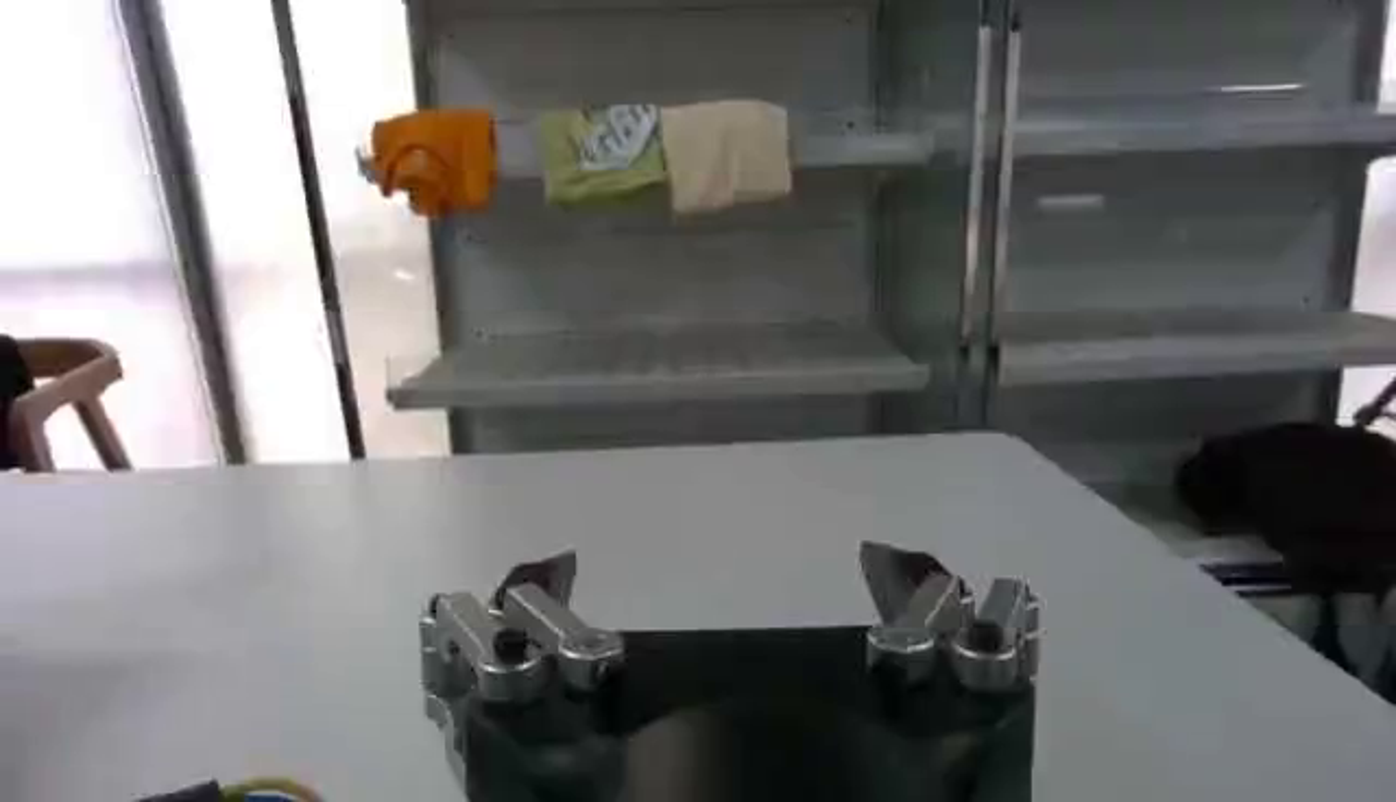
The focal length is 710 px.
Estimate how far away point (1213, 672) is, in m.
0.32
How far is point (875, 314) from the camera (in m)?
1.51
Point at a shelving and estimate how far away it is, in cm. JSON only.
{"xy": [701, 362], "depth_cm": 123.5}
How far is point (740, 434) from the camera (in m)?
1.56
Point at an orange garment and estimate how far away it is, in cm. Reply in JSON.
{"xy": [432, 147], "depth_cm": 105.5}
